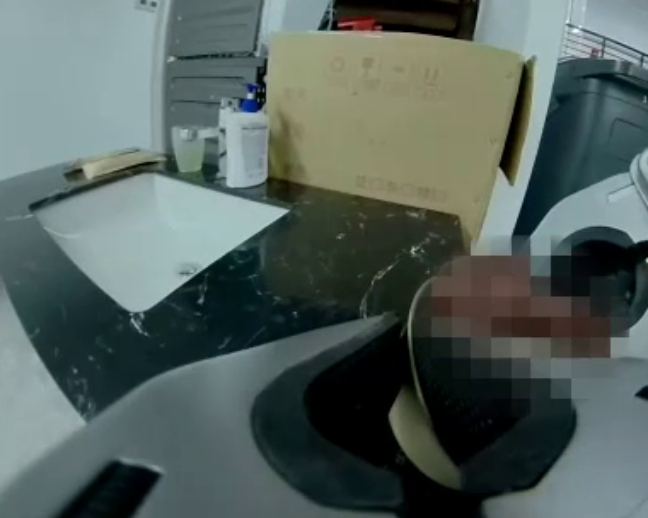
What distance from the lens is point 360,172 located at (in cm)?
52.4

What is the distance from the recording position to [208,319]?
0.240 m

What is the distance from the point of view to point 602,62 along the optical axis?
31.2 centimetres

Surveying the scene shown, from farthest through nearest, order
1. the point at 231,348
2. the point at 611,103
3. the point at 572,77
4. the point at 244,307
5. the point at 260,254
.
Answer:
the point at 572,77
the point at 611,103
the point at 260,254
the point at 244,307
the point at 231,348

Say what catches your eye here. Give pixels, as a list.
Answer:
- dark bowl [420,423]

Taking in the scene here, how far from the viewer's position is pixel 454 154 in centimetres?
42.0

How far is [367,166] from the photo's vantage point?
0.507 metres

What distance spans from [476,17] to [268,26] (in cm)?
202.0

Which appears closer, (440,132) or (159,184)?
(440,132)

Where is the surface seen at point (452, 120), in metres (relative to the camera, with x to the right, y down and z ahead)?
(0.228, -0.252, 0.382)

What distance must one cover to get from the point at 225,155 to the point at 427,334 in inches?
22.20

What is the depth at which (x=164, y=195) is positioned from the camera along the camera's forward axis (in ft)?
1.965

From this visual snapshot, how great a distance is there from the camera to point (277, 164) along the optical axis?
1.940 feet

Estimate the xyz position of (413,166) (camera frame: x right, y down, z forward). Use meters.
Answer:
(0.174, -0.183, 0.468)

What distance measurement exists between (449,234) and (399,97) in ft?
0.889

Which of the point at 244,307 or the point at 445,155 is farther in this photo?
the point at 445,155

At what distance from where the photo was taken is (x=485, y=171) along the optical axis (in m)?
0.415

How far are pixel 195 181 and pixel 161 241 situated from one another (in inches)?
6.68
